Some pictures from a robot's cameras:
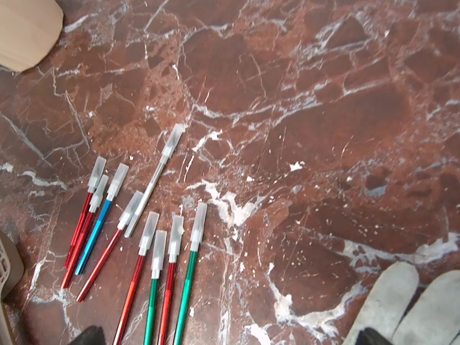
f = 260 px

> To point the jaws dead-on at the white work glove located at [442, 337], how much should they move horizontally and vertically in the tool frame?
157 mm to the right, 84 mm down.
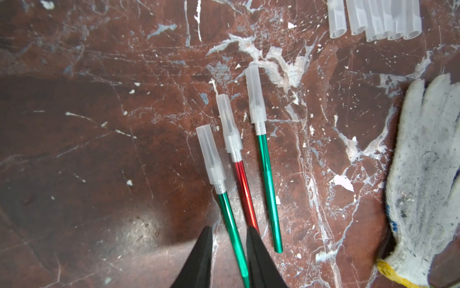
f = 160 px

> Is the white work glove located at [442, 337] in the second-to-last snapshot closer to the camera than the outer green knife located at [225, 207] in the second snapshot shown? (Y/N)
N.
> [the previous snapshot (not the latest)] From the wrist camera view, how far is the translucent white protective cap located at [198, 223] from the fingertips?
Around 185 mm.
